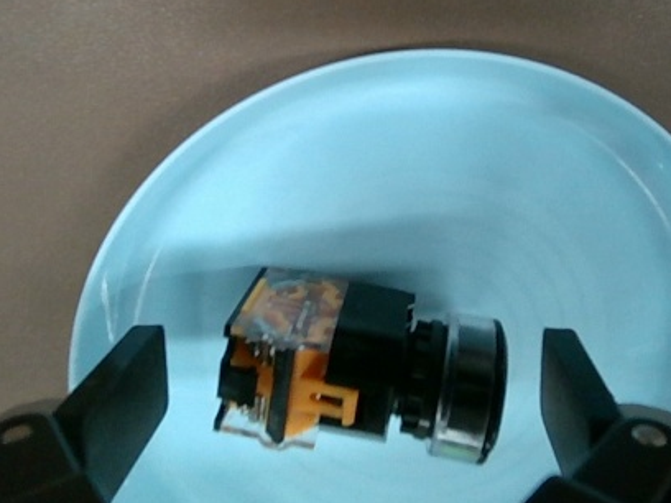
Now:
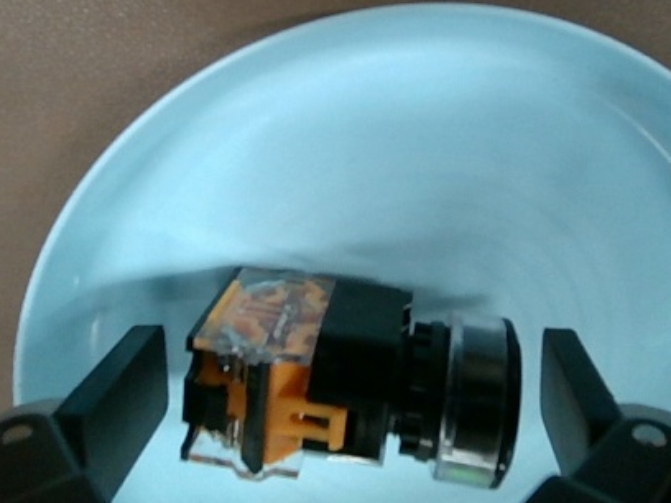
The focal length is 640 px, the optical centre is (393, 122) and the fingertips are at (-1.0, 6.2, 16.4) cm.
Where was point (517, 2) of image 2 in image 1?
[513, 44]
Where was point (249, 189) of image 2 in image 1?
[276, 200]
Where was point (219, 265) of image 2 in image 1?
[248, 264]
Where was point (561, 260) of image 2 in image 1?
[545, 270]
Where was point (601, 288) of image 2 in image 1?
[580, 295]
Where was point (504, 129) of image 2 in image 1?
[498, 154]
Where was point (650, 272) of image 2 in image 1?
[624, 282]
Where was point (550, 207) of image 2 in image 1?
[536, 224]
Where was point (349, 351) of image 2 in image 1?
[361, 342]
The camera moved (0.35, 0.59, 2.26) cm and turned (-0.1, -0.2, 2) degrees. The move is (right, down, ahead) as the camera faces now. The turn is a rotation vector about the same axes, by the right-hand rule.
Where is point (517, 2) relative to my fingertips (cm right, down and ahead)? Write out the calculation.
Same point in image 1: (513, 44)
Lens distortion: small
Without the rotation = (513, 44) rotated by (0.1, 0.2, -2) degrees = (513, 39)
Parallax in y = 39 − 2 = 37 px
Pixels from centre = 39 − 122 = -83 px
Depth = (focal length × move down − pixels from centre × move ahead) ÷ parallax = (640 × 0.59 − (-83) × 2.26) ÷ 37 = (377.6 − (-187.58)) ÷ 37 = 565.18 ÷ 37 = 15.3 cm
Right of the camera = (x − centre x) × depth ÷ focal length = (517 − 393) × 15.3 ÷ 640 = 3.0 cm
Down from the camera = (y − centre y) × depth ÷ focal length = (2 − 122) × 15.3 ÷ 640 = -2.9 cm
From the fingertips = (right, down, depth) − fingertips = (3.0, -2.9, 15.3) − (-1.0, 6.2, 16.4) = (4.0, -9.1, -1.1) cm
Between the fingers? no
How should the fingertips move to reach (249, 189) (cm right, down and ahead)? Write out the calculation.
Same point in image 1: (276, 200)
Lens distortion: small
Without the rotation = (276, 200) rotated by (0.1, 0.2, -2) degrees = (281, 203)
Parallax in x = 281 − 249 = 32 px
Pixels from centre = 281 − 393 = -112 px
Depth = (focal length × move right − pixels from centre × move ahead) ÷ parallax = (640 × 0.35 − (-112) × 2.26) ÷ 32 = (224 − (-253.12)) ÷ 32 = 477.12 ÷ 32 = 14.9 cm
Right of the camera = (x − centre x) × depth ÷ focal length = (249 − 393) × 14.9 ÷ 640 = -3.4 cm
Down from the camera = (y − centre y) × depth ÷ focal length = (189 − 122) × 14.9 ÷ 640 = 1.6 cm
From the fingertips = (right, down, depth) − fingertips = (-3.4, 1.6, 14.9) − (-1.0, 6.2, 16.4) = (-2.4, -4.6, -1.5) cm
Between the fingers? no
